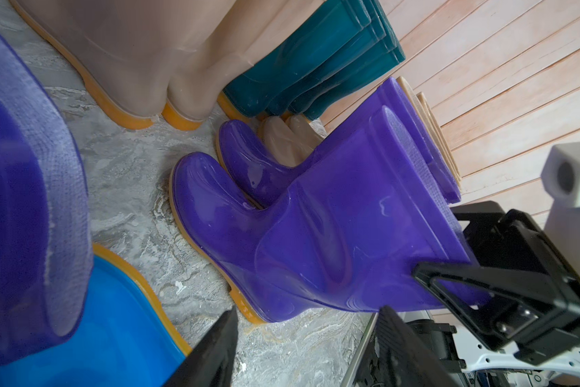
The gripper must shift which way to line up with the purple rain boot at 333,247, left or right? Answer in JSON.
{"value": "right"}
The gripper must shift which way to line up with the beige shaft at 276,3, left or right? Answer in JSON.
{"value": "left"}
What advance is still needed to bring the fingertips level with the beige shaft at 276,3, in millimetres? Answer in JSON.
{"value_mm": 203}
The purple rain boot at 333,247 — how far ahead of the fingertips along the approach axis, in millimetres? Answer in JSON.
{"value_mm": 86}
